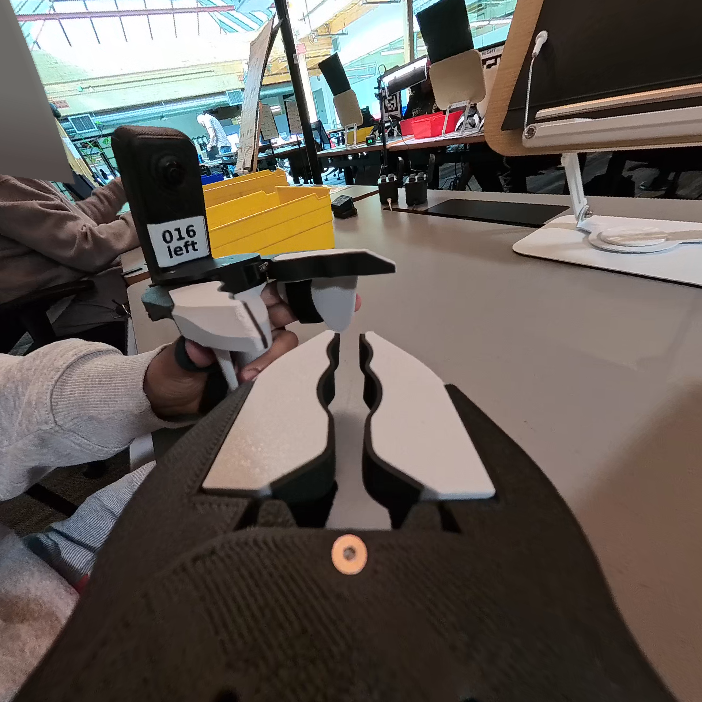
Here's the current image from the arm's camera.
[request] Depth estimate for the spot at pixel (267,321), please.
[reply] 0.204 m
[request] Depth estimate for the spot at pixel (535,13), please.
[reply] 0.310 m
[request] Depth estimate for the spot at pixel (42,641), please.
[reply] 0.193 m
[request] Depth estimate for the spot at pixel (548,397), please.
[reply] 0.219 m
[request] Depth estimate for the spot at pixel (463,170), please.
[reply] 1.926 m
[request] Depth estimate for the spot at pixel (464,501), please.
[reply] 0.064 m
[request] the depth at the spot at pixel (85,565)?
[reply] 0.253 m
